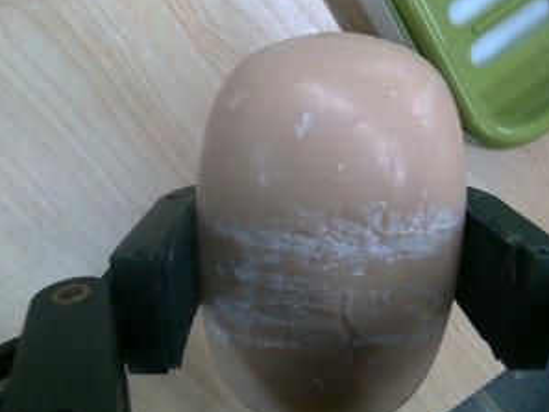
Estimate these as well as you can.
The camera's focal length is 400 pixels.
From the camera's viewpoint, the closer of the spot at (339, 10) and the spot at (67, 307) is the spot at (67, 307).
The distance from the camera to the spot at (331, 228) is 2.9 inches.
The direct distance between the spot at (67, 307) and the soap at pixel (329, 209) works out to 1.8 inches.
